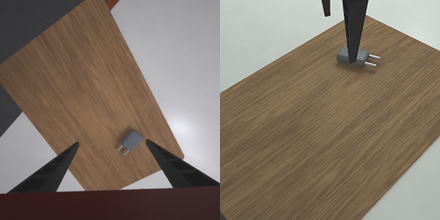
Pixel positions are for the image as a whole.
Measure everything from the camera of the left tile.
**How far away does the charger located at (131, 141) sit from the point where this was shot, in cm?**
22.6 centimetres

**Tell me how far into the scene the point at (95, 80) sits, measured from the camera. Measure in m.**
0.214 metres

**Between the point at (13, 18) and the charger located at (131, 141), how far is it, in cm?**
132.2 centimetres

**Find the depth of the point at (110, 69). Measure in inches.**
8.2 inches

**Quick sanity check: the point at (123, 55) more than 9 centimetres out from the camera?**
yep

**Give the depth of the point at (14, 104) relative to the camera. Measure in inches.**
39.1 inches

